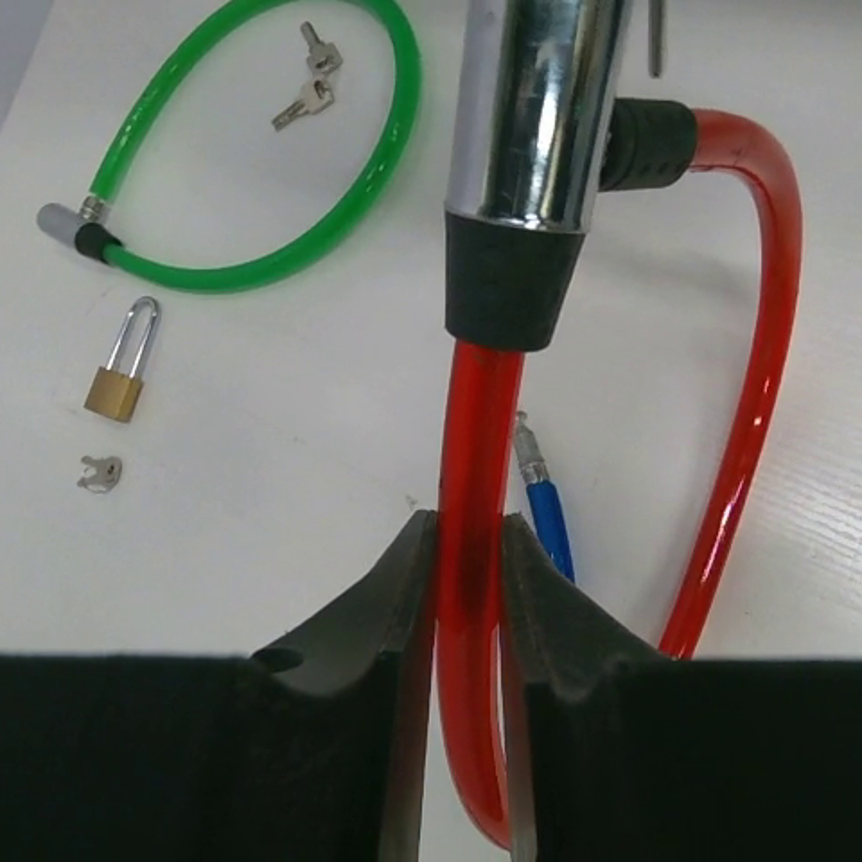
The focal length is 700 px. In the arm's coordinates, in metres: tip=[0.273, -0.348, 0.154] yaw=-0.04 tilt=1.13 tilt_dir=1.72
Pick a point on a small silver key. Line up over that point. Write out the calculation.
Small silver key: at (318, 97)
Where the gripper would land: (610, 559)
Offset right in the picture ≈ -0.145 m
Offset up in the picture ≈ 0.248 m
Picture right, in the arm's axes = (cos(yaw), sin(yaw)) = (cos(-0.04), sin(-0.04)) = (0.999, -0.040)
Picture up, in the arm's axes = (-sin(yaw), cos(yaw)) = (0.040, 0.999)
Move = offset right × picture right + offset up × picture up = -0.145 × (0.999, -0.040) + 0.248 × (0.040, 0.999) = (-0.135, 0.254) m
Goal = tip + move = (0.273, -0.348) + (-0.135, 0.254) = (0.138, -0.094) m
Length of the move = √((-0.135)² + 0.254²) = 0.288 m
Already lined up (within 0.02 m)? 0.288 ≥ 0.02, so no
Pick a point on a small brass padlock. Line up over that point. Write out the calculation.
Small brass padlock: at (114, 394)
Where the gripper would land: (610, 559)
Offset right in the picture ≈ -0.276 m
Offset up in the picture ≈ 0.097 m
Picture right, in the arm's axes = (cos(yaw), sin(yaw)) = (cos(-0.04), sin(-0.04)) = (0.999, -0.040)
Picture up, in the arm's axes = (-sin(yaw), cos(yaw)) = (0.040, 0.999)
Move = offset right × picture right + offset up × picture up = -0.276 × (0.999, -0.040) + 0.097 × (0.040, 0.999) = (-0.272, 0.108) m
Goal = tip + move = (0.273, -0.348) + (-0.272, 0.108) = (0.001, -0.240) m
Length of the move = √((-0.272)² + 0.108²) = 0.293 m
Already lined up (within 0.02 m)? 0.293 ≥ 0.02, so no
